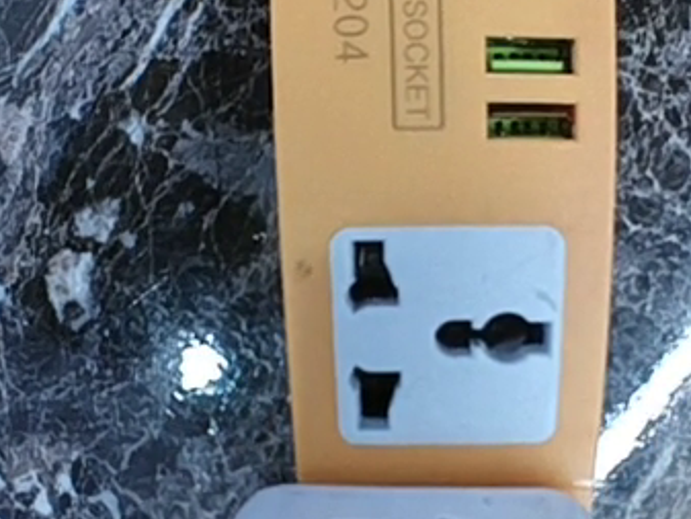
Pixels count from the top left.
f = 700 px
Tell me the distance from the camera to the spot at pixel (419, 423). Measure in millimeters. 105
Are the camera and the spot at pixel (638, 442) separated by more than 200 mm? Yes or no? no
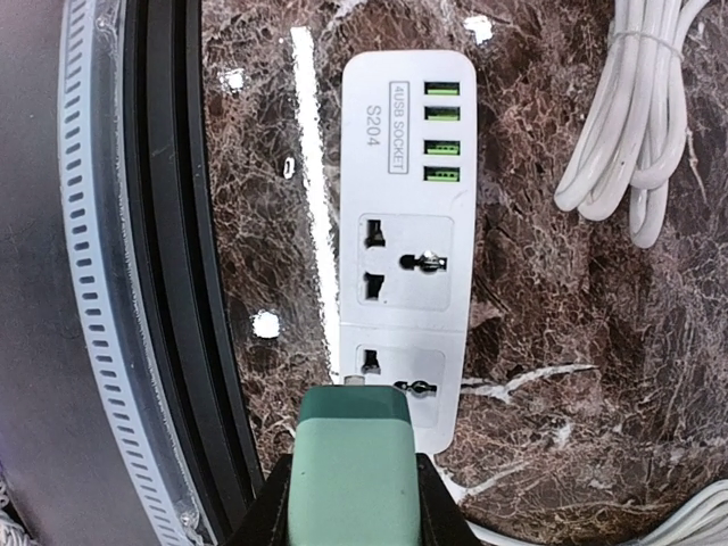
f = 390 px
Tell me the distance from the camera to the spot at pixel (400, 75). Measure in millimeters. 126
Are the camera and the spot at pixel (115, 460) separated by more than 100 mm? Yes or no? yes
